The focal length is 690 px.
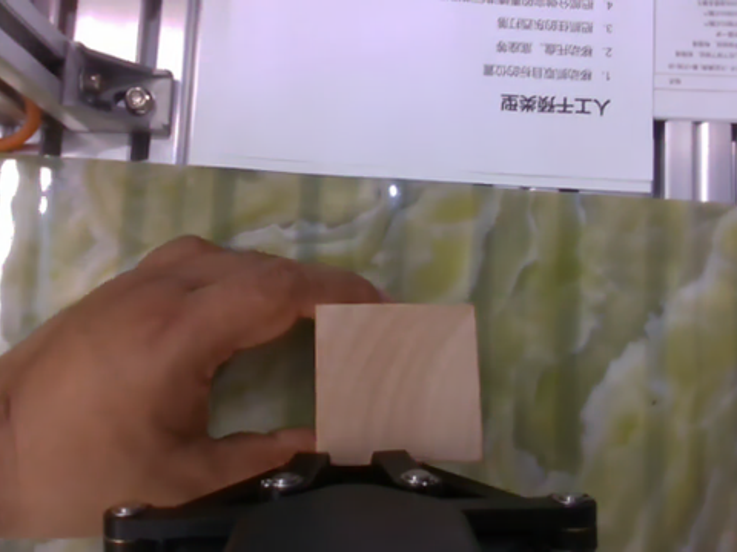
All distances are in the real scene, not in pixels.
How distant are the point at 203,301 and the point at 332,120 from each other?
5.73 inches

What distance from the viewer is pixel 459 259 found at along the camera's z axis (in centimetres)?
31.6

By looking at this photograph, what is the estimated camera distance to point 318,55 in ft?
1.06

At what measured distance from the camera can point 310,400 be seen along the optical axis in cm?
30.8

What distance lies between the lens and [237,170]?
318mm

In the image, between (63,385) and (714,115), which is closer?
(63,385)

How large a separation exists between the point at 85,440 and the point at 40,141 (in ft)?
0.60

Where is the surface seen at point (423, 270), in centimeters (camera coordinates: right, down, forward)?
(2.5, -0.2, 31.5)

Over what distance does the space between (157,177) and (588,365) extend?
0.21 meters

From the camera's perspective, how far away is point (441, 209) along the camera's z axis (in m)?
0.32

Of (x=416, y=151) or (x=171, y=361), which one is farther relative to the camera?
(x=416, y=151)

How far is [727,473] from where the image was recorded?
0.31 m

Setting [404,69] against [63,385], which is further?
[404,69]

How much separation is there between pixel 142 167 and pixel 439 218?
0.14m

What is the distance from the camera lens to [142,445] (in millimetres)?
193

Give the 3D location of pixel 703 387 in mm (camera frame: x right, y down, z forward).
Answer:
(150, 50, 312)

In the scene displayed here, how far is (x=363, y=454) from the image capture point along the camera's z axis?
0.19 meters

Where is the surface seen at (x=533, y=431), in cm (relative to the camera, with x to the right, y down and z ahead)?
(7.3, 6.9, 30.8)

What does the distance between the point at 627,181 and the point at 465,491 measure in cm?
23.1

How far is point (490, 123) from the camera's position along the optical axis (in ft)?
1.06

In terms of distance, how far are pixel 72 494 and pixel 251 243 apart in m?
0.15
